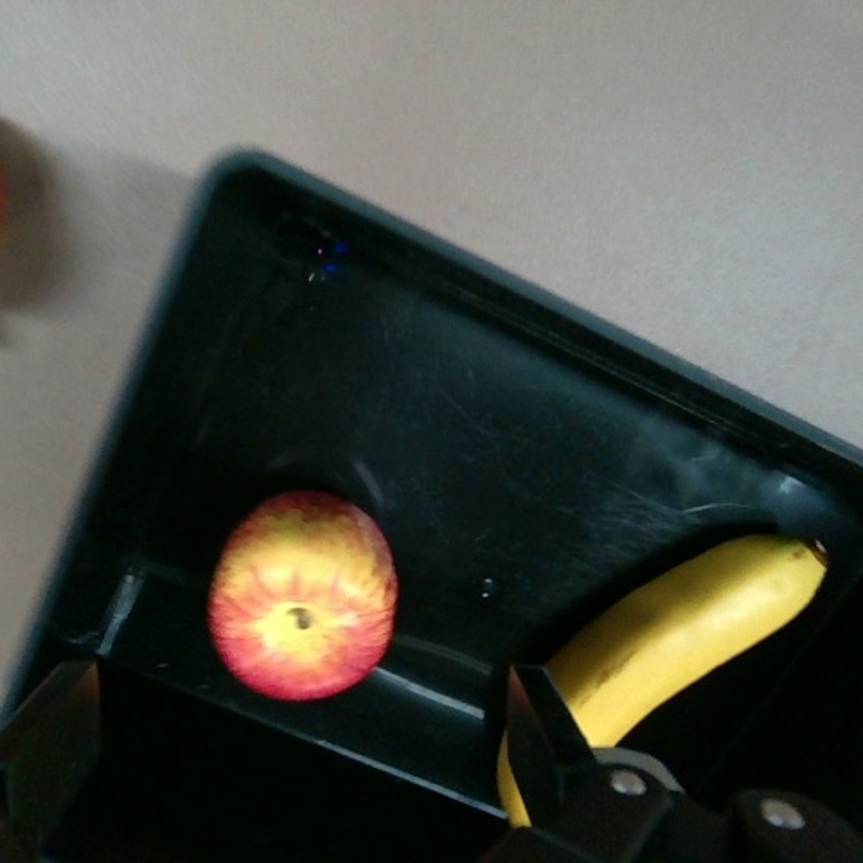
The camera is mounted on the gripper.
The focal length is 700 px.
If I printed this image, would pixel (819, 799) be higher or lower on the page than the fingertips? Lower
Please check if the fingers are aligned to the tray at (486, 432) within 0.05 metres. No
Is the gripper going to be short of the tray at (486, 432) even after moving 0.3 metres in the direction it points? No
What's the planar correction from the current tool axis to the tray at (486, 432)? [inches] 2.7 right, 2.1 up
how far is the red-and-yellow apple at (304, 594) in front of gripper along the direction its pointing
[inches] 3.1
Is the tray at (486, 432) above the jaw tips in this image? Yes
